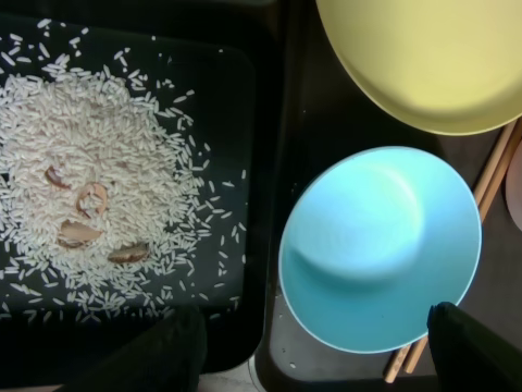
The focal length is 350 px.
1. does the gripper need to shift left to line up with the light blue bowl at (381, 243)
No
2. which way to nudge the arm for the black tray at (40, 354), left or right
Left
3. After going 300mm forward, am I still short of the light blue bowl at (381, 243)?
No
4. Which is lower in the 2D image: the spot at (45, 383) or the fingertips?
The spot at (45, 383)
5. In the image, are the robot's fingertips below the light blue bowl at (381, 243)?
Yes
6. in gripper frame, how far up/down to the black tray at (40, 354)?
8.8cm down
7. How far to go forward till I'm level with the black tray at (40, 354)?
About 6.1cm
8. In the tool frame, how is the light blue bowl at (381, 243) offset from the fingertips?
4.6cm right, then 6.3cm down, then 13.4cm forward
